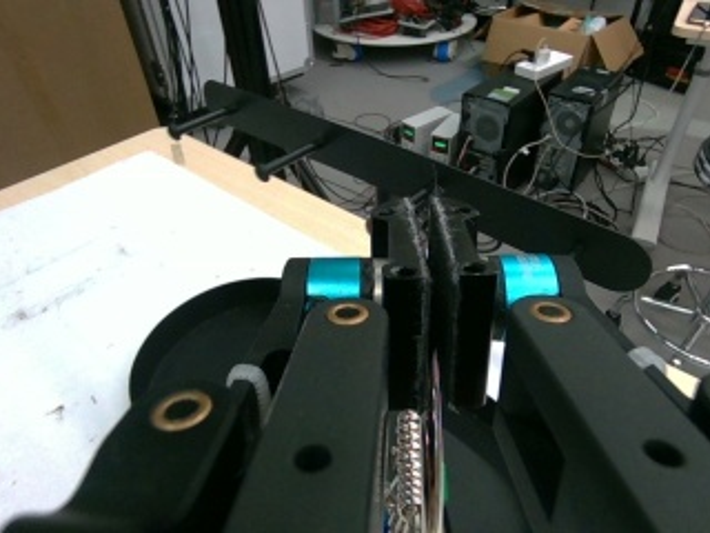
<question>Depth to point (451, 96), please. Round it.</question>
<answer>Point (451, 96) sits about 7 ft away.</answer>
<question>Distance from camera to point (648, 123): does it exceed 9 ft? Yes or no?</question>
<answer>No.</answer>
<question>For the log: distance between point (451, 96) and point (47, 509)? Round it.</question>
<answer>Somewhere around 7 ft.</answer>
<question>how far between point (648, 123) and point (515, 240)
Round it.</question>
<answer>My estimate is 7 ft.</answer>
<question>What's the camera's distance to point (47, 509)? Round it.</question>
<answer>About 1 ft from the camera.</answer>
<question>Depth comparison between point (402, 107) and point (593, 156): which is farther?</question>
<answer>Point (402, 107), by depth.</answer>
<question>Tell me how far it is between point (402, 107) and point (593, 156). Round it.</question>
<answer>Straight line: 3 ft.</answer>
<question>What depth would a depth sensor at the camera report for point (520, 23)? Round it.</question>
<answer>Point (520, 23) sits about 7 ft away.</answer>
